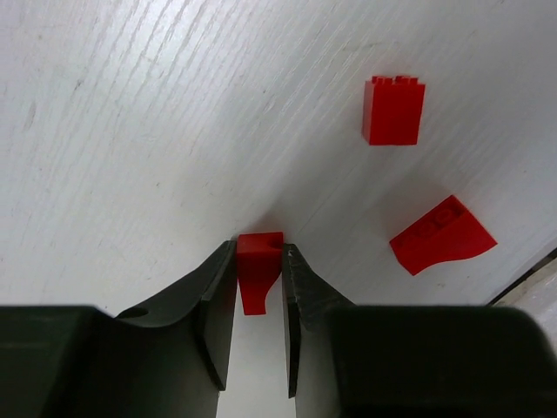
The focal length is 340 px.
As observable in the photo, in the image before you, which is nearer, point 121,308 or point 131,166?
point 131,166

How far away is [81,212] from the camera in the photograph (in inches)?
5.88

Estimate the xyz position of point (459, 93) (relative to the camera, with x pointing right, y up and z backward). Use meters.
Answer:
(0.066, 0.042, -0.119)

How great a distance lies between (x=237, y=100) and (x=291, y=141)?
0.082ft

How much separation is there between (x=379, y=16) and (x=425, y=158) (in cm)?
5.3

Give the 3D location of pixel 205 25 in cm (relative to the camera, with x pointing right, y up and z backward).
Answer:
(-2.2, 6.3, -11.5)

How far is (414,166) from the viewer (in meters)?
0.131

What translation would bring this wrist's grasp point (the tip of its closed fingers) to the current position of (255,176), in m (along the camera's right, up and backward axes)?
(-0.001, 0.031, 0.012)

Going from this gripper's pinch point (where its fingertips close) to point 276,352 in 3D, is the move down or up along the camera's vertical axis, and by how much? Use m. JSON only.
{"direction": "down", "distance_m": 0.057}

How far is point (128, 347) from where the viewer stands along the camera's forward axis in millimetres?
46

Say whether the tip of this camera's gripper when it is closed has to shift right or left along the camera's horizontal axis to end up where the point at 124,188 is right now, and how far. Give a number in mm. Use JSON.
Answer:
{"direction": "left", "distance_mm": 57}

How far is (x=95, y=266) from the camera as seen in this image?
162mm

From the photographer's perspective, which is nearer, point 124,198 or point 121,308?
point 124,198

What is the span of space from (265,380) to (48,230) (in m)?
0.134

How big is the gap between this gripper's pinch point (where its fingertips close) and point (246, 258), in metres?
0.016

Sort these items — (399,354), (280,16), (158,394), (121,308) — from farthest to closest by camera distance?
1. (121,308)
2. (280,16)
3. (158,394)
4. (399,354)

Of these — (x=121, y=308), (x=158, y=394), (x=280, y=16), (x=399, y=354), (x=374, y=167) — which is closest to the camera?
(x=399, y=354)

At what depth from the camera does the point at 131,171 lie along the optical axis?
0.140 metres

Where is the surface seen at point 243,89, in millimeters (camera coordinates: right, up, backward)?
(-10, 44, -123)

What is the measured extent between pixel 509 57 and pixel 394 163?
0.050 meters

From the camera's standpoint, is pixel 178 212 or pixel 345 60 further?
pixel 178 212

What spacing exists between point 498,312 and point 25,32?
15.7 centimetres

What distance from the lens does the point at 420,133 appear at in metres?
0.126

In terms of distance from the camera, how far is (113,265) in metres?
0.161

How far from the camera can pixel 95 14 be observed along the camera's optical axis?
11.6cm

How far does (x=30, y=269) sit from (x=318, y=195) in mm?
144

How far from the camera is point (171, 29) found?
0.382 feet
